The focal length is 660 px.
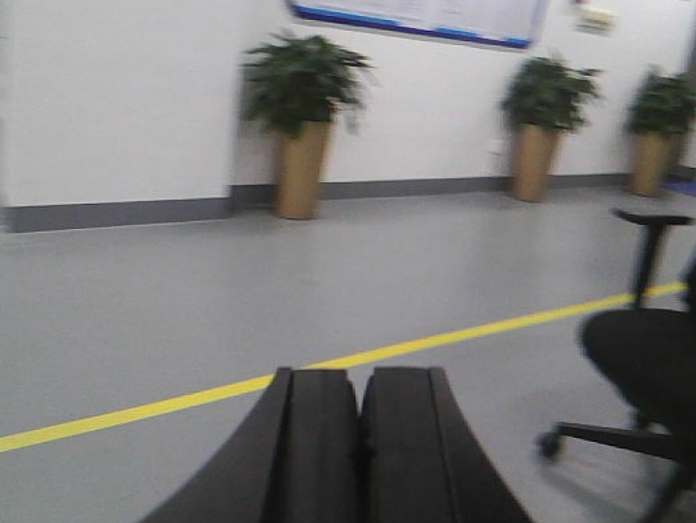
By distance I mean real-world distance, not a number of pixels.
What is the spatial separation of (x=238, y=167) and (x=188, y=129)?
1.310 ft

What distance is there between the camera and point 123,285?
227.6cm

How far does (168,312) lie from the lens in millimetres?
2160

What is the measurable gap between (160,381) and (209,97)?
4.504ft

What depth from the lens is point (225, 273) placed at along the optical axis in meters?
2.511

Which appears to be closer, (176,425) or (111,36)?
(176,425)

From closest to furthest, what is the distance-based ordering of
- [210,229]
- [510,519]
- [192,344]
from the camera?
1. [510,519]
2. [192,344]
3. [210,229]

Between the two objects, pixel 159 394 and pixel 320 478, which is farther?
pixel 159 394

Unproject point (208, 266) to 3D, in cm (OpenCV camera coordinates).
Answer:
(-54.2, 2.0, 253.8)

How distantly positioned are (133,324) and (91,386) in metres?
0.358

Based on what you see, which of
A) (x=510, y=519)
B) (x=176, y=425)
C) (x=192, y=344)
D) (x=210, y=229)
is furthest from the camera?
(x=210, y=229)

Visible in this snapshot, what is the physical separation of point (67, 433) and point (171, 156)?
147.8 centimetres

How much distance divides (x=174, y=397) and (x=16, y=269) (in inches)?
38.06

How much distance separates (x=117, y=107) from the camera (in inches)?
99.40

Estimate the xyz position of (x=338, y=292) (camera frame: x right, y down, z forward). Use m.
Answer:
(-0.035, 0.116, 2.488)

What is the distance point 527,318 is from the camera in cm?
244.5

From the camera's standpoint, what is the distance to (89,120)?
2492 millimetres

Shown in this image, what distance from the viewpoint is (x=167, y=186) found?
2826 millimetres

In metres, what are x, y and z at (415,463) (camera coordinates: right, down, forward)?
(0.009, 0.027, 0.091)

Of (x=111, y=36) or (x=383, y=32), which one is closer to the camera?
(x=111, y=36)

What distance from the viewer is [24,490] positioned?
140.4cm

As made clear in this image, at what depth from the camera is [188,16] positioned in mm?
2547

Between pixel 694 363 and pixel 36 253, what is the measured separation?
2141mm
